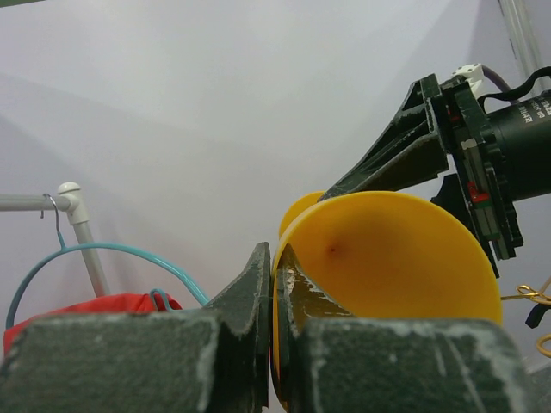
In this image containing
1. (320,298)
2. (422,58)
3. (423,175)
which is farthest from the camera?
(422,58)

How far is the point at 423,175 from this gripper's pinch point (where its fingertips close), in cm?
8.9

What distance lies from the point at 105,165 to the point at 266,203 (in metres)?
0.301

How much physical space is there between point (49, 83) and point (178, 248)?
0.379m

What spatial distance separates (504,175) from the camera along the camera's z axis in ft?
0.575

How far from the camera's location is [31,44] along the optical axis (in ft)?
1.975

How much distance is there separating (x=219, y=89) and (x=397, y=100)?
367 millimetres

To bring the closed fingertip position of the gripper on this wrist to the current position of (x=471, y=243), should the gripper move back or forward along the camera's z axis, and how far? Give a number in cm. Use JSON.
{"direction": "back", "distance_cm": 2.9}

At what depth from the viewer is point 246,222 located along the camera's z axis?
0.631 metres

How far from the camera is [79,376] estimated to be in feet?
0.100

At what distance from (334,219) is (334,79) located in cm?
60.4

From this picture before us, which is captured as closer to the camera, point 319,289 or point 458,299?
point 319,289

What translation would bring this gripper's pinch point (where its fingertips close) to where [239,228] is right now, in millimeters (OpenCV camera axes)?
(-74, 23, 479)

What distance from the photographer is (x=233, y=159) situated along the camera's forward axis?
638mm

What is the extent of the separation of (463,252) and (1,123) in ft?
2.451

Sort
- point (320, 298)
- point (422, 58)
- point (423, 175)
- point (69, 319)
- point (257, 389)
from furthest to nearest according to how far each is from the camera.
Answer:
point (422, 58) > point (423, 175) > point (320, 298) > point (257, 389) > point (69, 319)

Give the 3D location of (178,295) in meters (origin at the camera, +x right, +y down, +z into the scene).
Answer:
(-0.184, 0.162, 0.604)

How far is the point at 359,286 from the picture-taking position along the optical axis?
0.167 m

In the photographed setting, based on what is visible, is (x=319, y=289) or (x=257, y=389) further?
(x=319, y=289)

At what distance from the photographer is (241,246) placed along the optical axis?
0.625 metres

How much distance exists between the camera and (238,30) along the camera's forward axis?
0.659 m

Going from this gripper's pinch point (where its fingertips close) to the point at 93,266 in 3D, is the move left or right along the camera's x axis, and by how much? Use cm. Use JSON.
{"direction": "left", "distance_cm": 29.3}

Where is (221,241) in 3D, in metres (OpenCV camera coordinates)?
(-0.109, 0.065, 0.622)

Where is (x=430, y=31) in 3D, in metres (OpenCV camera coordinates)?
(0.327, -0.383, 0.729)

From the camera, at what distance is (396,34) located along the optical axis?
0.715m

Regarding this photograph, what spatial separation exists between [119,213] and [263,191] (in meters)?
0.265
